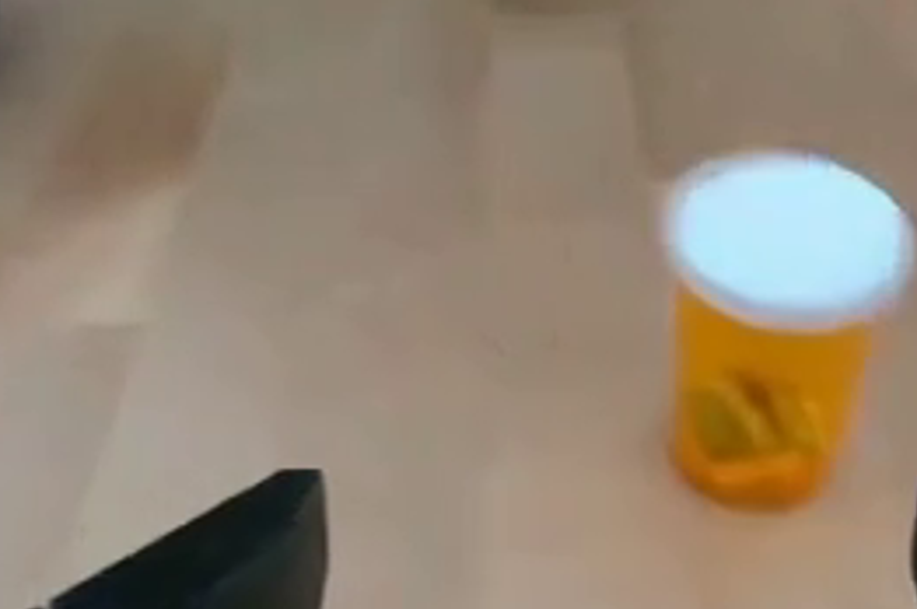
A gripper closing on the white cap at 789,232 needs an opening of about 5 centimetres.
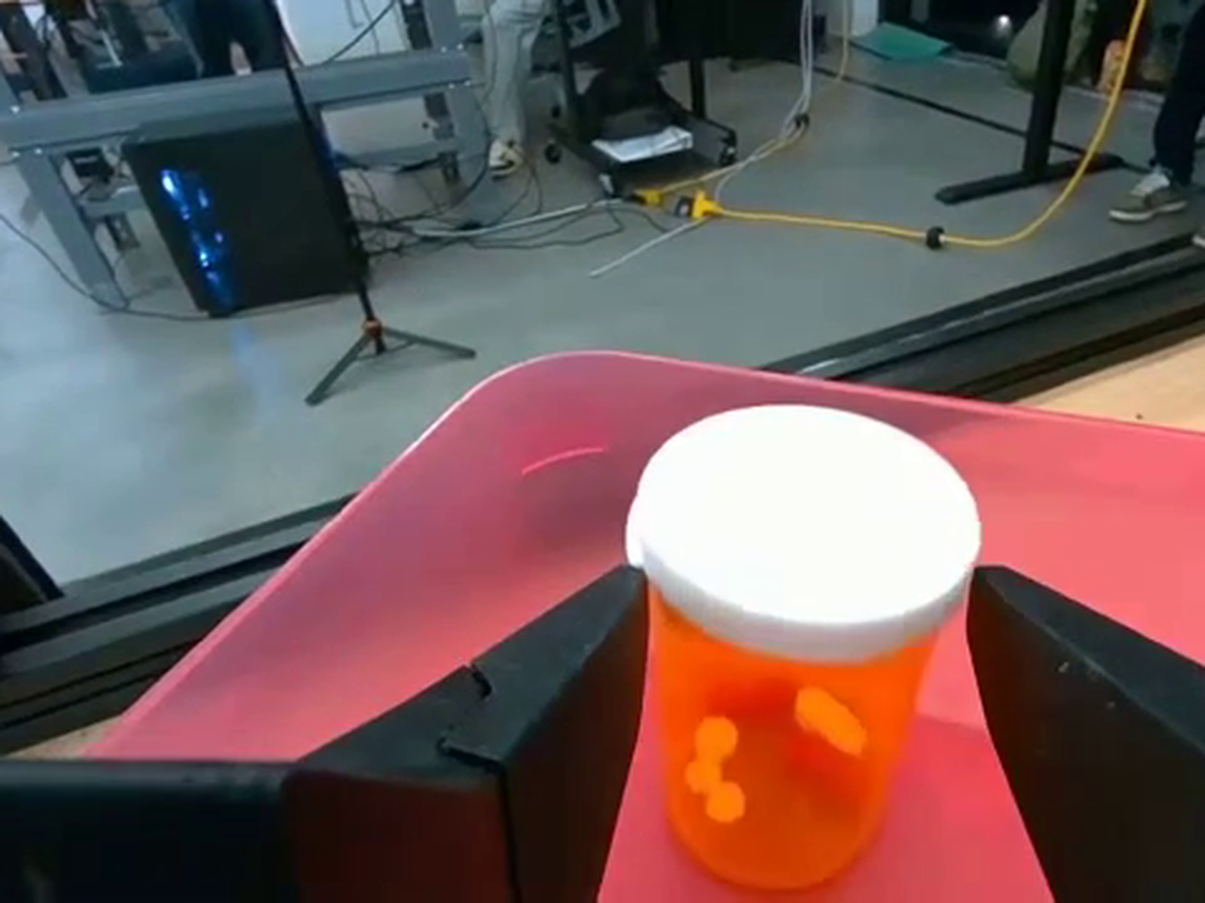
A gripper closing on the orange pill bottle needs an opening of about 4 centimetres.
